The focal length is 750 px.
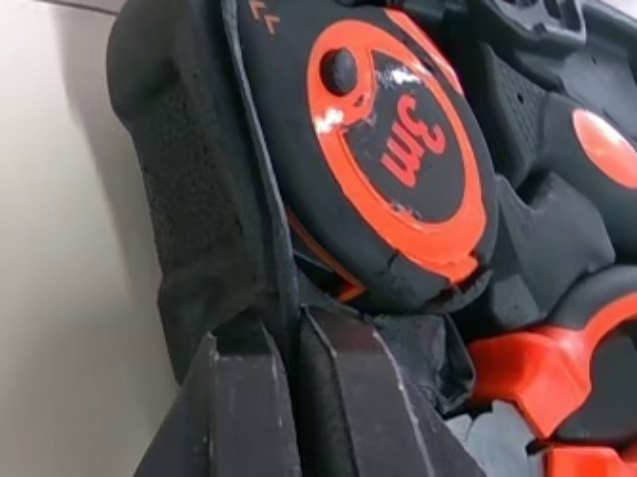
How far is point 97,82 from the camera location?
0.132 metres

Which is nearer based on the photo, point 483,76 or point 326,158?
point 326,158

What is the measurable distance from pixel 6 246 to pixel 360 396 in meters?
0.064

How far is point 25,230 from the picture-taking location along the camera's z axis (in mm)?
111

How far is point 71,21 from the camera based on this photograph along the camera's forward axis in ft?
0.436

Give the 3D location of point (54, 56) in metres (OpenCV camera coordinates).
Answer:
(-0.046, -0.032, 0.128)

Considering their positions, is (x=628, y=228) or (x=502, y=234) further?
(x=628, y=228)

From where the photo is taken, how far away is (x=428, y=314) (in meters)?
0.123

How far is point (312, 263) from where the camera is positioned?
10.8cm

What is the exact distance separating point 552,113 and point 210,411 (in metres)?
0.136

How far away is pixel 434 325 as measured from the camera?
0.413 feet

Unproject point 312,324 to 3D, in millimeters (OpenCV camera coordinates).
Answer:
(-1, 10, 90)

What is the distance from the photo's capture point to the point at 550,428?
0.138 metres

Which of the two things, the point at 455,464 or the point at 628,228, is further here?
the point at 628,228

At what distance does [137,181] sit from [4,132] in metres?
0.024

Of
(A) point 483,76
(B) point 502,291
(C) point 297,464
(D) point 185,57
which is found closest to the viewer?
(C) point 297,464

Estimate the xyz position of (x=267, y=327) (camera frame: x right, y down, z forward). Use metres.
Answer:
(-0.006, 0.011, 0.093)

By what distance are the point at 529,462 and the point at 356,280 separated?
5.1 centimetres

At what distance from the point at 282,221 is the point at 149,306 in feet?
0.119

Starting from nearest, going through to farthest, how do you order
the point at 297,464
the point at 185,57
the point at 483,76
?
the point at 297,464 < the point at 185,57 < the point at 483,76

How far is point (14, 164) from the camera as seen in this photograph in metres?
0.114

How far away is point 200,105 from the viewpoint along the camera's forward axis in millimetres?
100
